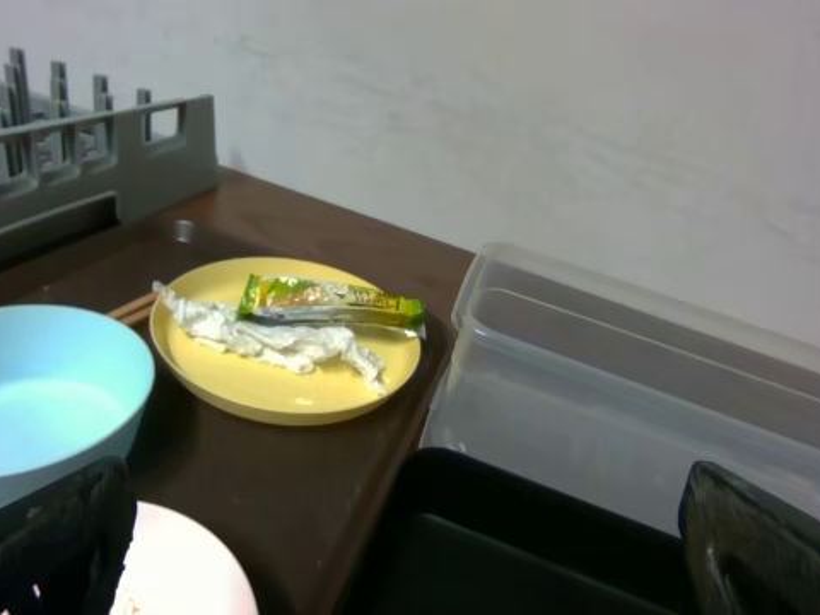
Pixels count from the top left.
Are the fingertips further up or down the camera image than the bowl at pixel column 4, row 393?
In the camera image, the fingertips appear further down.
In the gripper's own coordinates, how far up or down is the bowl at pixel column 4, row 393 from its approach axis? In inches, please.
The gripper's vertical error to the bowl at pixel column 4, row 393, expressed in its own frame, is 3.5 inches down.
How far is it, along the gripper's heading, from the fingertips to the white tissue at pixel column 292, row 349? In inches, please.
For the fingertips to be even with the white tissue at pixel column 292, row 349, the arm must advance 10.6 inches.
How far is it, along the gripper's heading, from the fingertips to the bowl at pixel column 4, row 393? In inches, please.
For the fingertips to be even with the bowl at pixel column 4, row 393, the arm must advance 6.6 inches.
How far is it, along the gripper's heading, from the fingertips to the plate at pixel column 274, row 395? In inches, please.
For the fingertips to be even with the plate at pixel column 274, row 395, the arm must advance 8.7 inches.
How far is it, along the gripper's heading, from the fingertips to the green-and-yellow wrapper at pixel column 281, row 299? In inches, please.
For the fingertips to be even with the green-and-yellow wrapper at pixel column 281, row 299, the arm must advance 11.2 inches.
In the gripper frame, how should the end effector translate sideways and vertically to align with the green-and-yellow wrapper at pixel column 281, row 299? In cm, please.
Aligning the claw with the green-and-yellow wrapper at pixel column 281, row 299 in gripper coordinates takes 8.6 centimetres left and 8.7 centimetres down.
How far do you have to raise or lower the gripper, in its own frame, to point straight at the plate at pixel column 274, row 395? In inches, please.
The gripper's vertical error to the plate at pixel column 274, row 395, expressed in its own frame, is 4.9 inches down.
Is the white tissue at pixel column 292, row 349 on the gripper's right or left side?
Measured against the claw, the white tissue at pixel column 292, row 349 lies left.
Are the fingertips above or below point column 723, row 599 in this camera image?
The fingertips appear above point column 723, row 599 in the camera image.
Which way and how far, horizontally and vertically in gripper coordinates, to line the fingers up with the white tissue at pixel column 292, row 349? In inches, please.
The in-plane displacement from the gripper axis to the white tissue at pixel column 292, row 349 amounts to 3.0 inches left and 4.7 inches down.
